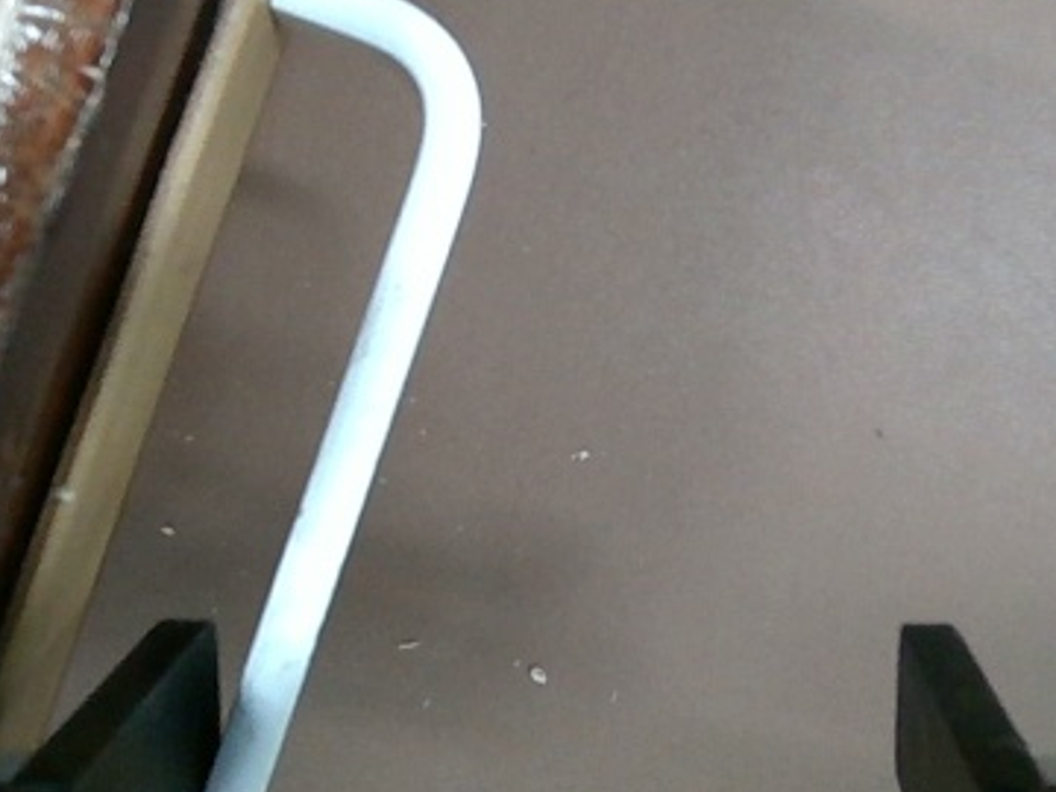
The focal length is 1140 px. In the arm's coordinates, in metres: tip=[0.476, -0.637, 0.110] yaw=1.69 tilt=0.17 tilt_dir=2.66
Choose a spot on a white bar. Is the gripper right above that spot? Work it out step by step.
White bar: at (321, 564)
Spot straight below the gripper: (548, 531)
Offset right in the image ≈ -0.029 m
Offset up in the image ≈ 0.024 m (measured in the arm's xy plane; from this camera angle, the point appears below the landing spot)
Image right, in the arm's axes = (cos(yaw), sin(yaw)) = (cos(1.69), sin(1.69)) = (-0.119, 0.993)
Image up, in the arm's axes = (-sin(yaw), cos(yaw)) = (-0.993, -0.119)
Move = offset right × image right + offset up × image up = -0.029 × (-0.119, 0.993) + 0.024 × (-0.993, -0.119) = (-0.020, -0.032) m
New position = tip + move = (0.476, -0.637) + (-0.020, -0.032) = (0.456, -0.669) m
Distance to move = √((-0.020)² + (-0.032)²) = 0.038 m
Lined up (within 0.02 m)? 0.038 ≥ 0.02, so no
